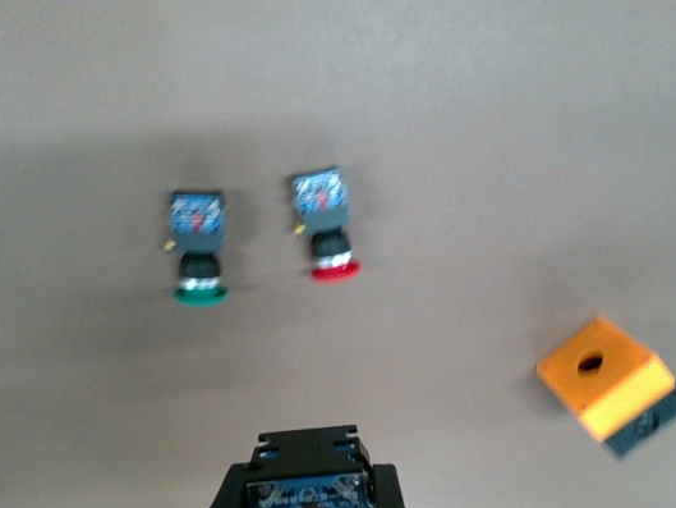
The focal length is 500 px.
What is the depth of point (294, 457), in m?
0.147
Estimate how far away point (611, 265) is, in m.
0.410
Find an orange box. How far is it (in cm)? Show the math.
Location: (606, 380)
Edges: (574, 335), (636, 414)
Apparent span = √((636 - 574)² + (414 - 335)²) = 100 px
Actual span ≈ 8.1 cm
Depth = focal length × actual span / apparent span = 500 × 8.1 / 100 = 40.5 cm
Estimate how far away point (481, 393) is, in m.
0.448
